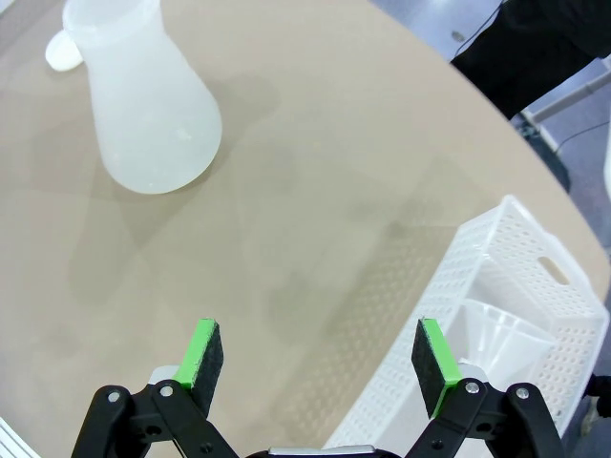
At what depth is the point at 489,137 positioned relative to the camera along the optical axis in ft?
1.128

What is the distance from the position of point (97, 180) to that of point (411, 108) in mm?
305

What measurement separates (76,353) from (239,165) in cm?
21.3

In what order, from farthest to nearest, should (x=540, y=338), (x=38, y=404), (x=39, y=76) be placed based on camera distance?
1. (x=540, y=338)
2. (x=39, y=76)
3. (x=38, y=404)

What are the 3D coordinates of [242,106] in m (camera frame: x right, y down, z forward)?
(-0.058, -0.115, 0.290)

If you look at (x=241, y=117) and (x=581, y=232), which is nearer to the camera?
(x=241, y=117)

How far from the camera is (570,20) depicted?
452mm

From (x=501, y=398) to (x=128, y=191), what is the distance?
286 mm

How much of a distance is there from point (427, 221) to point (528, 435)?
253 mm

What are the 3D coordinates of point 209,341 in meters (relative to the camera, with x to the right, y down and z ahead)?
(-0.038, 0.041, 0.126)

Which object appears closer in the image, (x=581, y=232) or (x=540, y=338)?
(x=540, y=338)

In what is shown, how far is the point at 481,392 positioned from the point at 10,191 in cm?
37.2

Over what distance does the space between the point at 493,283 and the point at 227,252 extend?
258 millimetres

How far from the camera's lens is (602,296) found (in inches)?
14.19

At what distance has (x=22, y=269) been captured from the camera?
0.752ft

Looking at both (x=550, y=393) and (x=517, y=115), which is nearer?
(x=550, y=393)

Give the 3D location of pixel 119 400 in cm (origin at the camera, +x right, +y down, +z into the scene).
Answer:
(-5.8, 5.1, 8.7)

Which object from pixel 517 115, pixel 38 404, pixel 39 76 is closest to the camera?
pixel 38 404

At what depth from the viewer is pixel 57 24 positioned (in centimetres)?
26.1

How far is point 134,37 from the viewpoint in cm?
12.2

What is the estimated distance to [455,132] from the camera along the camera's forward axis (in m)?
0.334

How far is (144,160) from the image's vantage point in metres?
0.213

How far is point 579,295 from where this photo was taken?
0.274 m
